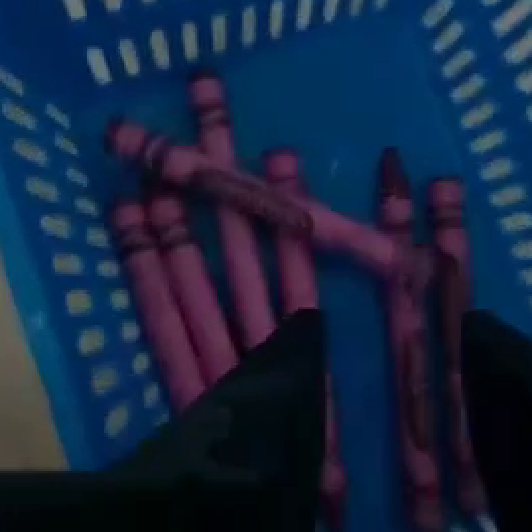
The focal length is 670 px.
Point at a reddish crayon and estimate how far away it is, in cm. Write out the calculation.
Position in the image: (445, 187)
Opposite edges: (445, 177), (471, 511)
Size in the image = sqrt((471 - 445)^2 + (511 - 177)^2) = 335 px
True size: about 8.0 cm
Distance = focal length * true size / size in the image = 670 * 8.0 / 335 = 16.0 cm
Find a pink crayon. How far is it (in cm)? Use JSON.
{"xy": [171, 342], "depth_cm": 14.5}
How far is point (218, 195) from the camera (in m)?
0.152
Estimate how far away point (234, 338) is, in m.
0.155
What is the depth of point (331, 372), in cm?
16.0
